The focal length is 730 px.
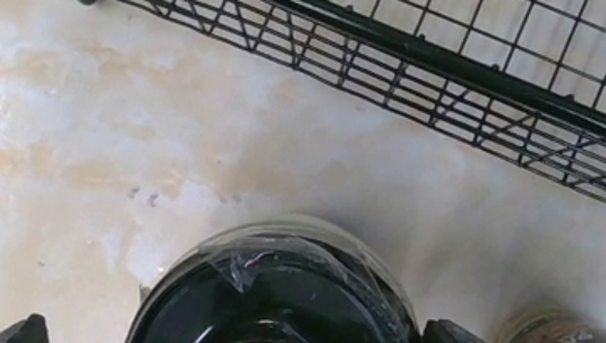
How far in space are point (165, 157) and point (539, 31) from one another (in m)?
0.127

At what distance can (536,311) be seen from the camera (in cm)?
23.5

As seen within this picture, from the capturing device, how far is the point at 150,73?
0.244m

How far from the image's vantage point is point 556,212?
9.35 inches

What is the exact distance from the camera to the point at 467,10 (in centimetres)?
24.0

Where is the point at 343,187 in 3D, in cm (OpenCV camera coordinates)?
(1.3, 0.6, 24.0)

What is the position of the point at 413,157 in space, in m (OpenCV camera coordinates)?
(0.035, -0.004, 0.240)

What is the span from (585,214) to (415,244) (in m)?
0.054

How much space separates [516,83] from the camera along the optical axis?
0.122 metres

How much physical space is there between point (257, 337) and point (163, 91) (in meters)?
0.140

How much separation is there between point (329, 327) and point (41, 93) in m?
0.162

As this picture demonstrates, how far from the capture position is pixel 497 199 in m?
0.238

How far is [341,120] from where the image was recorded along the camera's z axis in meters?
0.241

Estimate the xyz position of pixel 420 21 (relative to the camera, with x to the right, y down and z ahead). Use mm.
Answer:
(37, -47, 240)

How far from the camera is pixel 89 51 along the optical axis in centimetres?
24.5

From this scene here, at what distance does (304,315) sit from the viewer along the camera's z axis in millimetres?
123

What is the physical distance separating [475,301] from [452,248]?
0.019m

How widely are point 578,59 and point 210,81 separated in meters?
0.117
